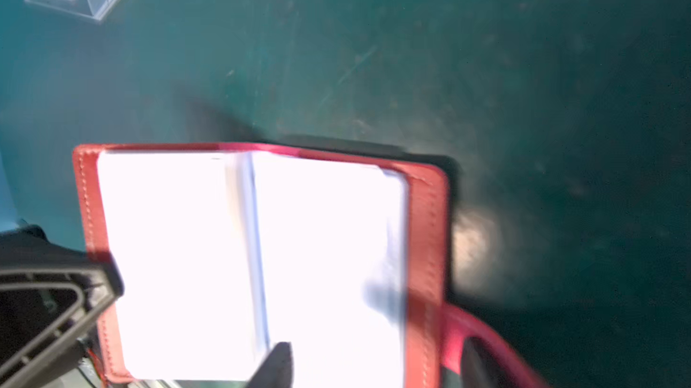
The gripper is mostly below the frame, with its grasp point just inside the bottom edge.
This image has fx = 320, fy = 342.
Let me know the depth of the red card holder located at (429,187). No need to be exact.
Roughly 0.09 meters.

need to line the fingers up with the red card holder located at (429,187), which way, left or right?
Right.

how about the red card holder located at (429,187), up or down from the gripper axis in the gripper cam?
Up.

